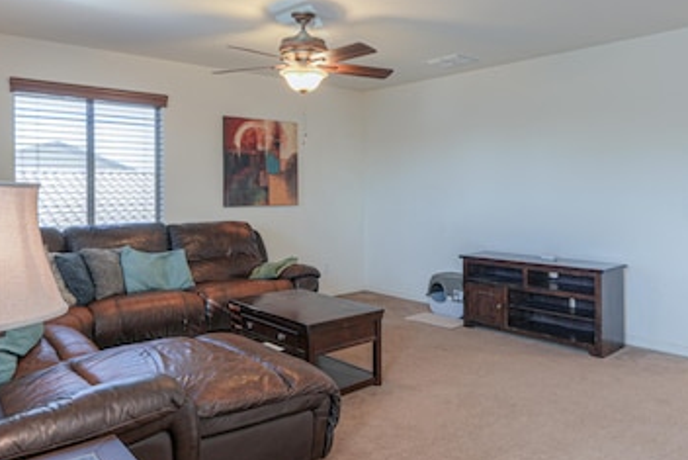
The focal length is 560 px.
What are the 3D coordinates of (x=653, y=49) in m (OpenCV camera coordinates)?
(2.53, -1.48, 4.48)

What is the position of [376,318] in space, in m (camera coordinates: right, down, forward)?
(0.21, 0.57, 3.78)

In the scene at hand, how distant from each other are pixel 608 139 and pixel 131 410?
14.5 ft

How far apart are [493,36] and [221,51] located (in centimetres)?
238

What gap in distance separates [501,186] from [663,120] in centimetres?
163

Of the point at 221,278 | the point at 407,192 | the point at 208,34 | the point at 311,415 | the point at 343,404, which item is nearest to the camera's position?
the point at 311,415

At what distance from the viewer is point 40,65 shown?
4614 mm

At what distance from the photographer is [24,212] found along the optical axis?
1.34m

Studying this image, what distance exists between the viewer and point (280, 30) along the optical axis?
4.21 meters

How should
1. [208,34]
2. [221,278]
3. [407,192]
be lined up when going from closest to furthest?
[208,34], [221,278], [407,192]

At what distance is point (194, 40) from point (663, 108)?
3.88 metres

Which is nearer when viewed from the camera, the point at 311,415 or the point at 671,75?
the point at 311,415

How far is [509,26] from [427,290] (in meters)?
3.22

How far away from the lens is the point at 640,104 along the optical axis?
462cm

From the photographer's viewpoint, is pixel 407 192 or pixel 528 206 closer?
pixel 528 206

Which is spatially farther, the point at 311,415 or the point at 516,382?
the point at 516,382

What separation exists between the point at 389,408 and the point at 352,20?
8.70ft

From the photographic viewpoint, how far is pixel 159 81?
5.29 m

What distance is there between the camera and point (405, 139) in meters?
6.62

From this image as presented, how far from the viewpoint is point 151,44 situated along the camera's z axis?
4674mm

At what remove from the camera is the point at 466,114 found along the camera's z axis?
19.6ft

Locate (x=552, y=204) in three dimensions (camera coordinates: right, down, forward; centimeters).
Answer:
(198, -26, 532)

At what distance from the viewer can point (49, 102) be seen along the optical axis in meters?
4.74
